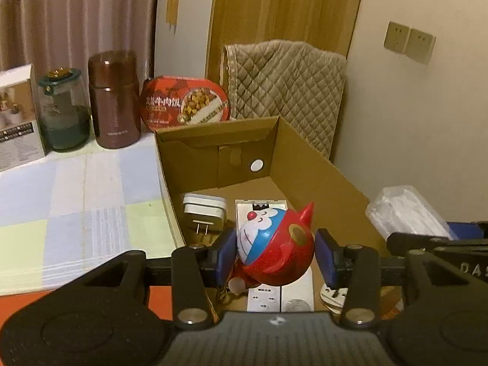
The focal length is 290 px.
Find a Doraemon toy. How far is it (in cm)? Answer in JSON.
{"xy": [275, 238], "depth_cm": 13.7}
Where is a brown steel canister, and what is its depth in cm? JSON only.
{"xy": [113, 77], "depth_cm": 47.8}
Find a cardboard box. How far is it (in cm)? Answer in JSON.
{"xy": [211, 159], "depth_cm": 46.6}
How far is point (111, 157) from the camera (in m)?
0.52
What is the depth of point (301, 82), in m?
0.82
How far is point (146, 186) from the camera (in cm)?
47.8
